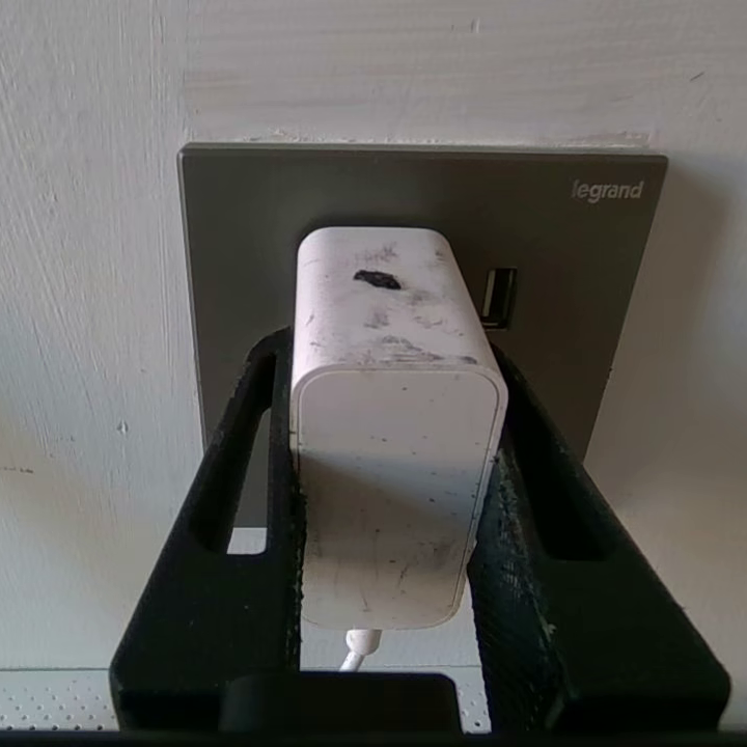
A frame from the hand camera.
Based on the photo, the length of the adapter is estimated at seven centimetres.
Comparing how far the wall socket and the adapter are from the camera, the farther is the wall socket.
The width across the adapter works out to three centimetres.
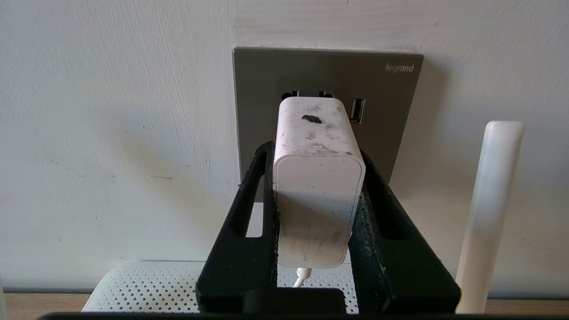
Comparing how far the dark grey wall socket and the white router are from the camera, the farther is the white router.
